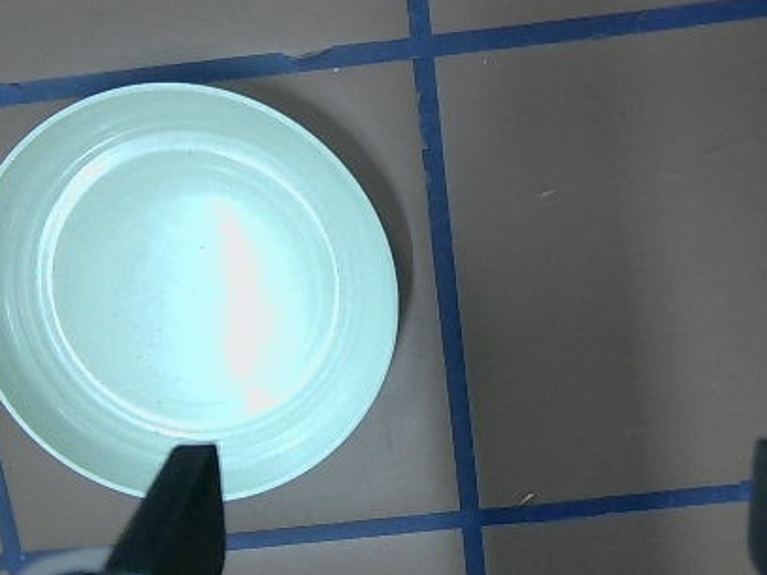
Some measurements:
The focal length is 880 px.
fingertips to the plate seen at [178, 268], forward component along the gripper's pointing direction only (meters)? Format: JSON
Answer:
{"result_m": 0.258}
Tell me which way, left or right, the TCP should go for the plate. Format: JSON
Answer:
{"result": "left"}
